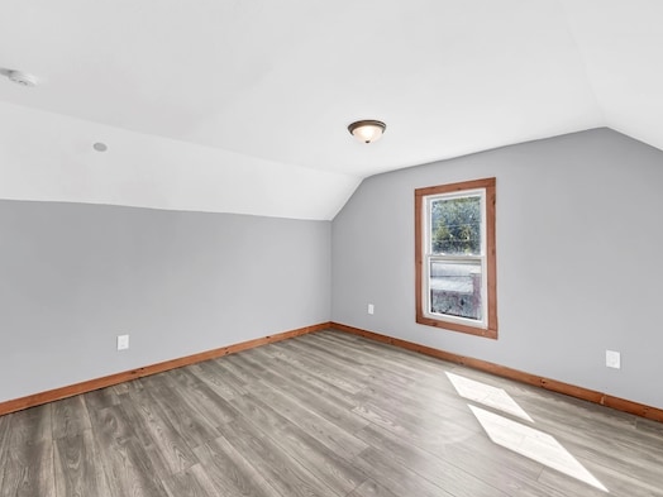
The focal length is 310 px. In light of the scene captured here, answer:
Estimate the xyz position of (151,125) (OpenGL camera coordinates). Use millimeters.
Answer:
(-1394, 963, -2543)

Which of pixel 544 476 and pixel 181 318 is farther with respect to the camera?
pixel 181 318

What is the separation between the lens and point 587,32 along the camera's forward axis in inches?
48.8

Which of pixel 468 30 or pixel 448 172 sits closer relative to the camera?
pixel 468 30

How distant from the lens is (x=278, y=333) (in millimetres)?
4258

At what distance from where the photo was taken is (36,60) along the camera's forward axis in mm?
1706

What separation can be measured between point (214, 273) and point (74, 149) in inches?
66.2

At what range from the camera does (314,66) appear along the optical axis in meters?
1.67

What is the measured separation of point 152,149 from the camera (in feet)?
9.33

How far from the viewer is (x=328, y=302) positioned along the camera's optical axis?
191 inches

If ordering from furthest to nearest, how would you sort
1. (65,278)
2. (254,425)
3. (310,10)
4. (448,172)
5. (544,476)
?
1. (448,172)
2. (65,278)
3. (254,425)
4. (544,476)
5. (310,10)

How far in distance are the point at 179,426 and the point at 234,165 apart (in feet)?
7.67

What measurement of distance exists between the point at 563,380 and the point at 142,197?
13.6 ft

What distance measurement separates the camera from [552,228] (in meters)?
2.59

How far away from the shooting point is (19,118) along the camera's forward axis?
7.48 feet

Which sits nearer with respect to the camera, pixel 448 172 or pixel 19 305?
pixel 19 305

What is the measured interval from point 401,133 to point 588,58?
1.34 metres

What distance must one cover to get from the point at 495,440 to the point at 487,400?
0.56 metres

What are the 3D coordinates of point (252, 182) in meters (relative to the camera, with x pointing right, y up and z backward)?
(-0.87, 0.75, -3.60)

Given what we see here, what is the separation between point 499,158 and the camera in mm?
2923

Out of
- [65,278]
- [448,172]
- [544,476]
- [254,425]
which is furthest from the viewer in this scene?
[448,172]

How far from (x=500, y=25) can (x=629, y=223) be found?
1.94 m

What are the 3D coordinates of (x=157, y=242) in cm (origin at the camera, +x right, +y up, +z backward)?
(-174, 7, -332)
